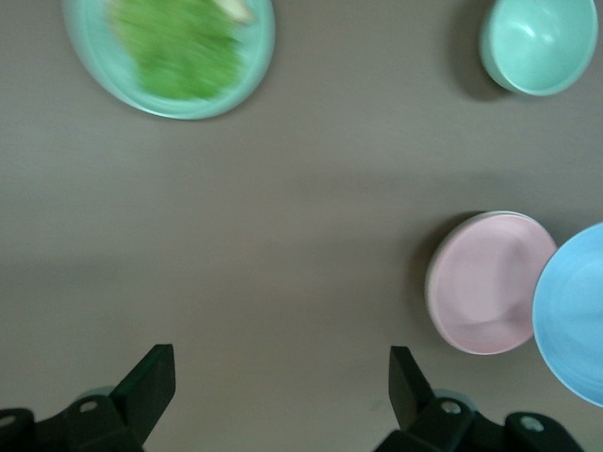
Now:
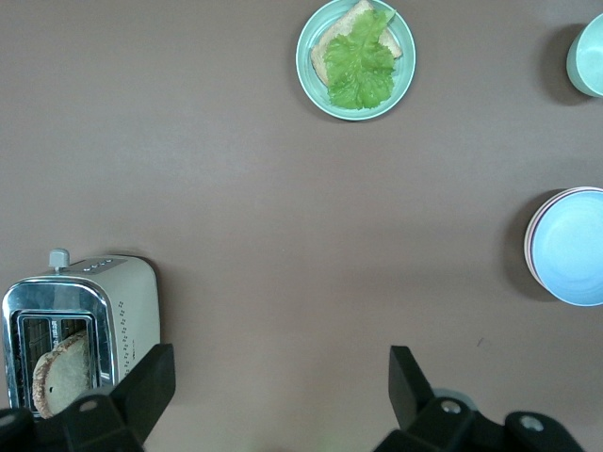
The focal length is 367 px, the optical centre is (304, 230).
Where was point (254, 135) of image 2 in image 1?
[27, 138]
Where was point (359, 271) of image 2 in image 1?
[211, 331]
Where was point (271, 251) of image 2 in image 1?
[76, 312]
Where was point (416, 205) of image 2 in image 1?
[287, 238]
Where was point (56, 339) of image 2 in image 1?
out of view
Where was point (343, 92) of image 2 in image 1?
[160, 73]
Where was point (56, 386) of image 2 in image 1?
out of view
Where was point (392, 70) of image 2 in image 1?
[237, 42]
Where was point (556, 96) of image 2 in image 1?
[468, 89]
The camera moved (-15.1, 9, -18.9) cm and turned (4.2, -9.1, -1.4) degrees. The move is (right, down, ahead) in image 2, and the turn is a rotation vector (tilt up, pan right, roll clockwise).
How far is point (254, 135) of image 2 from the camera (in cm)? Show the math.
Same point in image 1: (27, 138)
Lens distortion: small
With the camera's turn undone = (27, 138) rotated by (-4.2, 9.1, 1.4) degrees = (114, 168)
Parallax in x = 114 - 254 = -140 px
Pixels from centre = 114 - 304 = -190 px
Depth = (focal length * move right - pixels from centre * move ahead) / parallax = (367 * (-15.1) - (-190) * (-18.9)) / (-140) = (-5541.7 - 3591) / (-140) = -9132.7 / (-140) = 65.2 cm
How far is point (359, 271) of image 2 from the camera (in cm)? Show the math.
Same point in image 1: (211, 331)
Lens distortion: small
With the camera's turn undone = (211, 331) rotated by (-4.2, 9.1, 1.4) degrees = (267, 356)
Parallax in x = 267 - 359 = -92 px
Pixels from centre = 267 - 304 = -37 px
Depth = (focal length * move right - pixels from centre * move ahead) / parallax = (367 * (-15.1) - (-37) * (-18.9)) / (-92) = (-5541.7 - 699.3) / (-92) = -6241 / (-92) = 67.8 cm
